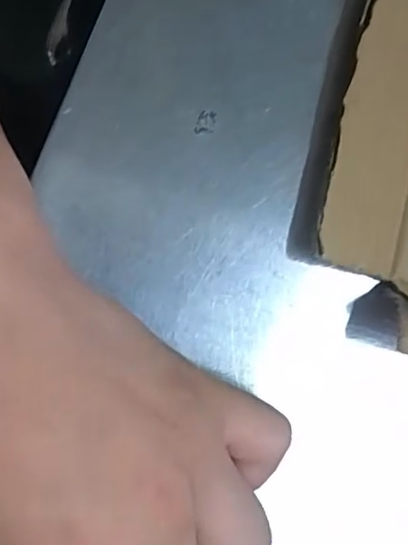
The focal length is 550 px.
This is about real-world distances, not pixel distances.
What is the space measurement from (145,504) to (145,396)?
0.091 feet

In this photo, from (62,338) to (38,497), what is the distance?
41 millimetres

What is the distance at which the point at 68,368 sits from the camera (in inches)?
5.98

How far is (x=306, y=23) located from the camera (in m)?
0.35

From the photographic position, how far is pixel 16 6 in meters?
0.46

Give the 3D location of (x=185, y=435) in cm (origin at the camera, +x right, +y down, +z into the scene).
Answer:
(-0.5, 4.6, 15.9)

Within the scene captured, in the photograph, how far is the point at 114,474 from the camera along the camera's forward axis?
0.14 m

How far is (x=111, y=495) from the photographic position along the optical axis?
0.462 feet

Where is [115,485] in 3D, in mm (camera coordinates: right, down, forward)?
(-22, 53, 142)

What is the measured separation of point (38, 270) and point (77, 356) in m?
0.03

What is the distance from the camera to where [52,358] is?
0.15m

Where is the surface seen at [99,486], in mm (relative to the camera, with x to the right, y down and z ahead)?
(-26, 53, 140)

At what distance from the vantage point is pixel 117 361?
0.525 ft

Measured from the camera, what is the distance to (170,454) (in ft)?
0.50

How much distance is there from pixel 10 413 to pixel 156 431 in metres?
0.04

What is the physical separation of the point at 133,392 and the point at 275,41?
287 millimetres

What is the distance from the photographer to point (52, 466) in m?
0.14
